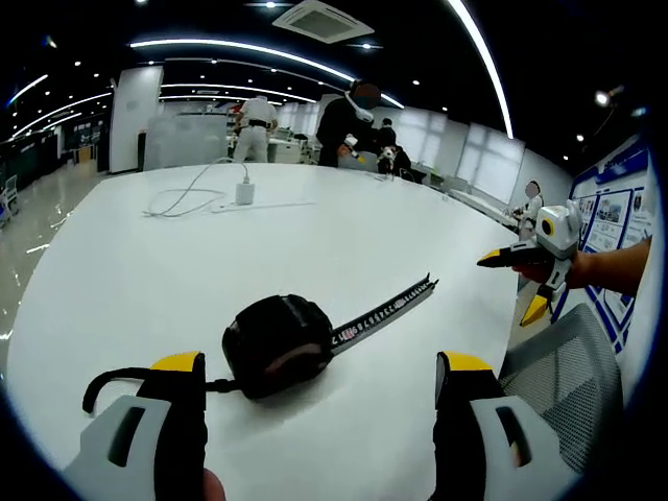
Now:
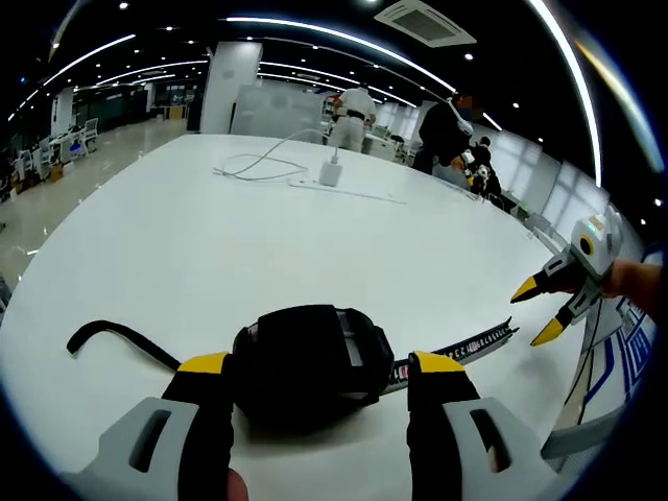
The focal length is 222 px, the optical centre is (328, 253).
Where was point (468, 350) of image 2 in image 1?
[395, 307]
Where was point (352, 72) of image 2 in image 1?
[250, 80]
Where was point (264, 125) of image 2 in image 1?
[174, 155]
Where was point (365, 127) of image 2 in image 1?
[268, 133]
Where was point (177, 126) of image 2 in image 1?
[88, 169]
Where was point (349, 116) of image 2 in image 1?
[251, 126]
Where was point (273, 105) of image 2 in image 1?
[180, 130]
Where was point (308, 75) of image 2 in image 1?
[207, 91]
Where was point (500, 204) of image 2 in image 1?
[410, 177]
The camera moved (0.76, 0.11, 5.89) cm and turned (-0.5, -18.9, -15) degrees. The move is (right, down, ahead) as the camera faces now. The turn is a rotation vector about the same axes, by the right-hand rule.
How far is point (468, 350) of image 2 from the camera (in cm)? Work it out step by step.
In image 1: (395, 307)
Lens distortion: too large to triangulate
Depth ≈ 18.2 cm
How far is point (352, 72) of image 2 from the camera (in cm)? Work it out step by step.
In image 1: (250, 80)
Lens distortion: too large to triangulate
Depth ≈ 470.0 cm
